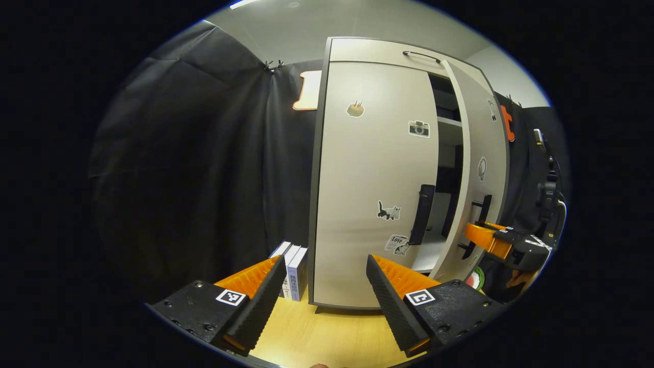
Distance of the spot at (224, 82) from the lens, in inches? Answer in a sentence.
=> The distance between the lens and the spot at (224, 82) is 16.4 inches.
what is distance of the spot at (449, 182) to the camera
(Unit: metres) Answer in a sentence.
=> The spot at (449, 182) is at a depth of 0.535 metres.
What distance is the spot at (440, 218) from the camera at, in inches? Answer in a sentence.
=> In this image, the depth of the spot at (440, 218) is roughly 21.9 inches.
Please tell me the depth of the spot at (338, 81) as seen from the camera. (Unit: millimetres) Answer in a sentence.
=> The spot at (338, 81) appears at a camera distance of 299 millimetres.
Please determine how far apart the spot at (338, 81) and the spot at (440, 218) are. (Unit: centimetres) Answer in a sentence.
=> The Euclidean distance from the spot at (338, 81) to the spot at (440, 218) measures 67.0 centimetres.
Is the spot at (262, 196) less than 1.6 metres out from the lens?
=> yes
